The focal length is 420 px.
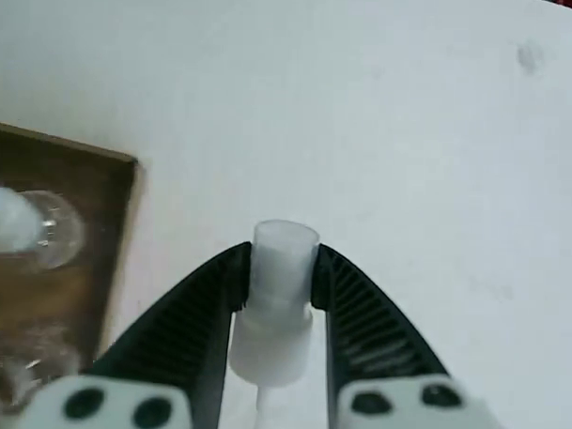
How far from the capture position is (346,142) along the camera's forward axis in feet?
1.084

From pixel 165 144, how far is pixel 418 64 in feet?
0.705

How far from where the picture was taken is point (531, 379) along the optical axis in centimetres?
33.0

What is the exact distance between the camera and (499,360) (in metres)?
0.328

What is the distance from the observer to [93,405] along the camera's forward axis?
0.075 m

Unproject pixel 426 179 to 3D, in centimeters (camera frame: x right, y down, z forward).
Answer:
(11.4, -2.8, 33.9)

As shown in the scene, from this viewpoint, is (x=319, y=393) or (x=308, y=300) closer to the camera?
(x=308, y=300)

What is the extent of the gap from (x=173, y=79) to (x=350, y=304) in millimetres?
255

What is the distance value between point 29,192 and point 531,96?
0.402 meters

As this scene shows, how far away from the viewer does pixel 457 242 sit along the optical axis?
1.104ft

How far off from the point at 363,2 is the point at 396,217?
0.588ft

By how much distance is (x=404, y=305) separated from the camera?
12.63 inches

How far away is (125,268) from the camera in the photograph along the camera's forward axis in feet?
0.948

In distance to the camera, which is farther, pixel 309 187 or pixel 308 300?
pixel 309 187

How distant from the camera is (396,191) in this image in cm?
33.3

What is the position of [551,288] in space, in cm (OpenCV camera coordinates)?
(21.9, 6.1, 34.5)

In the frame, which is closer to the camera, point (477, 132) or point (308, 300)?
point (308, 300)

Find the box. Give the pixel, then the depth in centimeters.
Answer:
(54, 296), 27.8 centimeters
